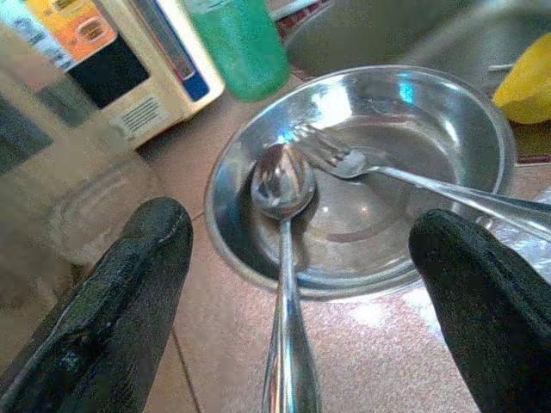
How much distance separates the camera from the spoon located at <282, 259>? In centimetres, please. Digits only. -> 16.6
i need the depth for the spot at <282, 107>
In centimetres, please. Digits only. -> 23.7
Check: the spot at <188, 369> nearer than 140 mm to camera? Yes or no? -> No.
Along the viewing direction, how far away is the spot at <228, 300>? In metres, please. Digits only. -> 0.199
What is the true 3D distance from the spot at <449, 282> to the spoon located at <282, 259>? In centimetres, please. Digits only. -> 9.2
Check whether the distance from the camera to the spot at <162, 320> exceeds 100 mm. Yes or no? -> No.
